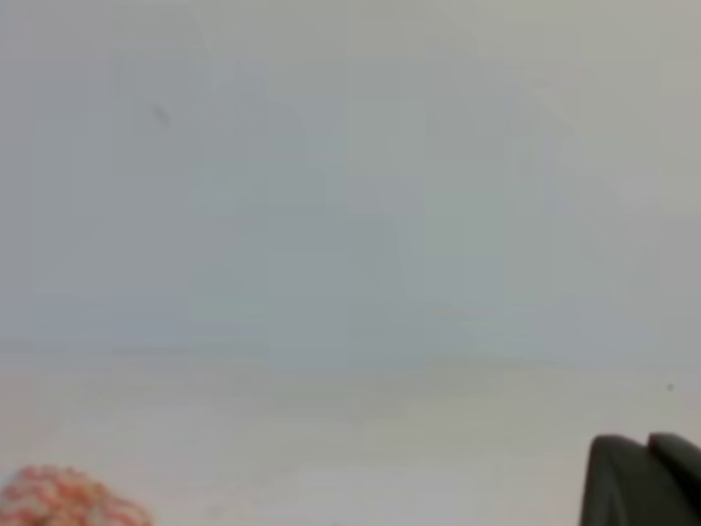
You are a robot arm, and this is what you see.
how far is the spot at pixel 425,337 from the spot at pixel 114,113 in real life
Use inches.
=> 12.4 in
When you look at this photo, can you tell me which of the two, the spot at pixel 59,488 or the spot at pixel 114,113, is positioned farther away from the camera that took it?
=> the spot at pixel 114,113
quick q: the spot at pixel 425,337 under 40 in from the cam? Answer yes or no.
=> yes
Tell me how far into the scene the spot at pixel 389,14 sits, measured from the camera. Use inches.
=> 21.5 in
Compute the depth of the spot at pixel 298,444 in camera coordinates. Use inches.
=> 21.1 in
